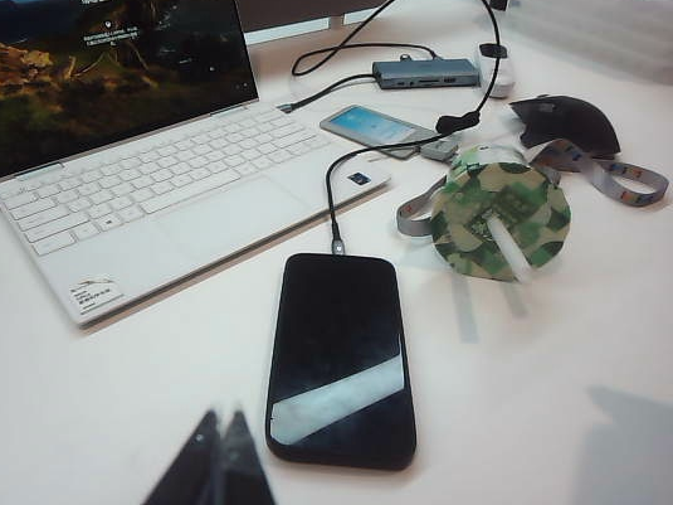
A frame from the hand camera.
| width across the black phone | 8.0 centimeters |
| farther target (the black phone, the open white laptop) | The open white laptop |
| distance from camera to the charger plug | 44.3 centimeters |
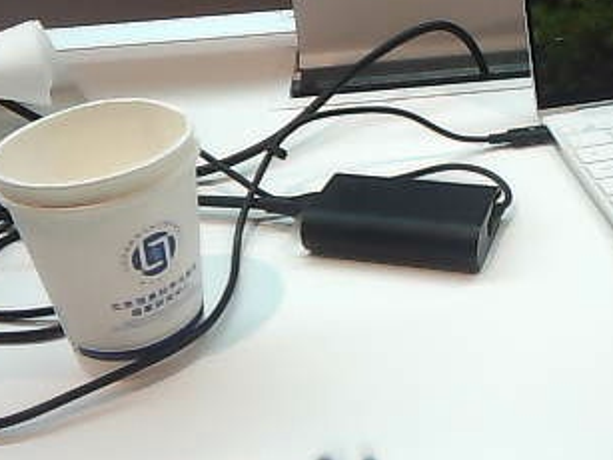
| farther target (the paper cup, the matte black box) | The matte black box |
